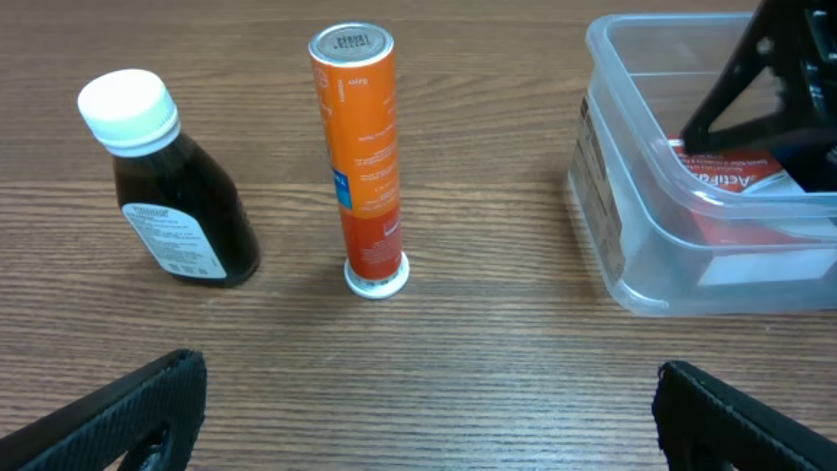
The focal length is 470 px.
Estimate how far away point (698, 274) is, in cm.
19.7
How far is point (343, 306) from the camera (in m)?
0.241
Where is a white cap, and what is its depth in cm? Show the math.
Location: (126, 103)
Edges: (108, 75), (152, 151)
Span in pixels = sqrt((152 - 108)^2 + (151 - 75)^2) = 88 px
True span: about 3.4 cm
Depth = focal length * true span / span in pixels = 470 * 3.4 / 88 = 18.2 cm
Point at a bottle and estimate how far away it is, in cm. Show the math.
Location: (181, 207)
Edges: (95, 80), (237, 283)
Span in pixels = sqrt((237 - 95)^2 + (283 - 80)^2) = 248 px
True span: about 11.2 cm
Depth = focal length * true span / span in pixels = 470 * 11.2 / 248 = 21.2 cm
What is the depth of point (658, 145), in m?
0.179
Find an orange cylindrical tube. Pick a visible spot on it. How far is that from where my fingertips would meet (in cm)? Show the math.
Where the fingertips would meet: pixel (424, 378), depth: about 9.5 cm
Orange cylindrical tube: pixel (351, 48), depth: about 14.9 cm
Ahead = object depth - fingertip depth = 14.9 - 9.5 = 5.4 cm
Right of the fingertips: about -2.4 cm
Down from the fingertips: about -8.5 cm
Straight-line distance = sqrt(ahead^2 + right^2 + down^2) = sqrt(5.4^2 + (-2.4)^2 + (-8.5)^2) = 10.4 cm
